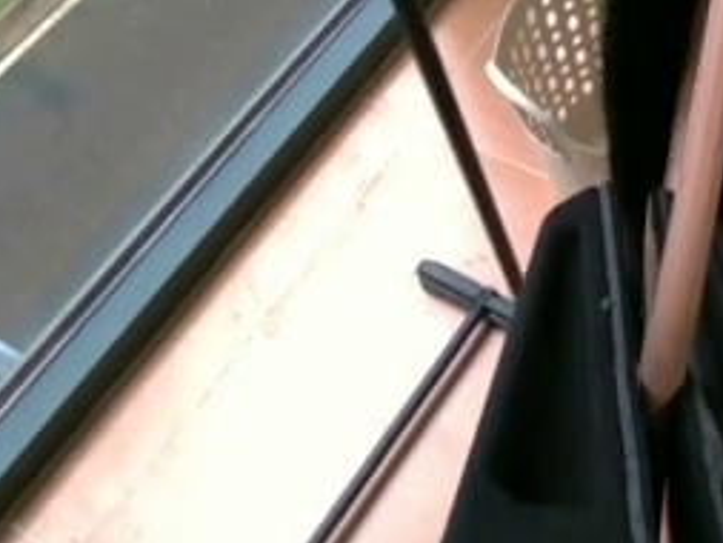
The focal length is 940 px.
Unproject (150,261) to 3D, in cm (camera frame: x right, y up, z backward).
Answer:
(-30.9, 1.6, -151.4)

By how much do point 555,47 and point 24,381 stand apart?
897mm

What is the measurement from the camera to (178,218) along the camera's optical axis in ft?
5.058

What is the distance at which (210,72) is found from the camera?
59.39 inches

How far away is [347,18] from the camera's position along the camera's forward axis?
5.442 ft

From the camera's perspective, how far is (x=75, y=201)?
56.15 inches

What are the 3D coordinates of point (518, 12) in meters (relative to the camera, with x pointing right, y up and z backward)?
(0.204, 0.337, -1.194)

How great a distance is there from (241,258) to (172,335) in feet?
0.506

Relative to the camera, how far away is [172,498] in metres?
1.349

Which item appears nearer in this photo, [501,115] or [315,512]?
[315,512]

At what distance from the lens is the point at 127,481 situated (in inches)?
54.60

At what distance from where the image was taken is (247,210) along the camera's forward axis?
1551mm

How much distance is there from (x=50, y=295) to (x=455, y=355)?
59.8 centimetres

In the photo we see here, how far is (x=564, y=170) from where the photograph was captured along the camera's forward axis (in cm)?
111.9

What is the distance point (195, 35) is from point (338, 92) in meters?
0.253

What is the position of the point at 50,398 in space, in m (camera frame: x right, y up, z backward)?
(-0.426, -0.179, -1.437)

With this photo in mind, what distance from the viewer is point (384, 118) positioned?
5.204ft

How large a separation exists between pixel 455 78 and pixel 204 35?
0.408 metres

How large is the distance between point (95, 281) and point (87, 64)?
33.7cm
